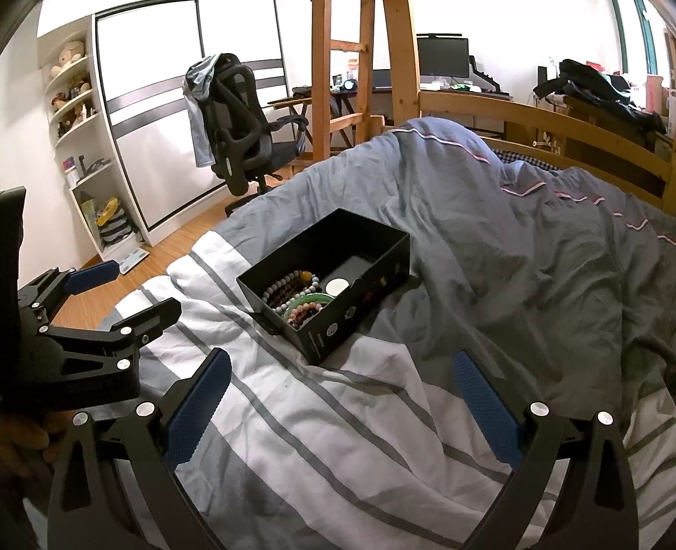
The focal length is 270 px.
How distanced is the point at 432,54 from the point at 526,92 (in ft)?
2.34

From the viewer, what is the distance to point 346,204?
460 mm

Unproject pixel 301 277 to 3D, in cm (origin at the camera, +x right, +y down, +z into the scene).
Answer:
(-4.7, 0.4, 35.6)

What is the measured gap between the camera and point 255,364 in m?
0.28

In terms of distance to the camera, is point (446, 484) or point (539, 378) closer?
point (446, 484)

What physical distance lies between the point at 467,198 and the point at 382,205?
14.7 centimetres

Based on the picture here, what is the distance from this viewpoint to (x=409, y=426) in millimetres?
198

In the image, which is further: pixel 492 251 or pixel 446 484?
pixel 492 251

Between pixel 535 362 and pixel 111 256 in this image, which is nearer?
pixel 535 362

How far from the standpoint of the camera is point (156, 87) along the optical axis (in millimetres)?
1302

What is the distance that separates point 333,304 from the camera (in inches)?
10.10

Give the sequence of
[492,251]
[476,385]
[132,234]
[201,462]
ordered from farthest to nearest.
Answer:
[132,234] → [492,251] → [201,462] → [476,385]

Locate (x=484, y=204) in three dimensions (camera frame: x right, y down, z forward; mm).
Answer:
(233, -114, 384)

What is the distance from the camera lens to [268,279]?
33.3 centimetres

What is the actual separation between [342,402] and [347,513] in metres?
0.10

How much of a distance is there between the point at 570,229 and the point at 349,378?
37.0cm

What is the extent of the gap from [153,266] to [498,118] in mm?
1952

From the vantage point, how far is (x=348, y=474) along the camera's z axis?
0.586 ft

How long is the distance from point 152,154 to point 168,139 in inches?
6.63

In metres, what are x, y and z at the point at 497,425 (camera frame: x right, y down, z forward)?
(0.053, 0.050, 0.070)

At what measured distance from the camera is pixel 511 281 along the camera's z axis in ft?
0.90

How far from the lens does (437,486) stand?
0.509ft

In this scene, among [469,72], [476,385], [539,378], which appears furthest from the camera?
[469,72]
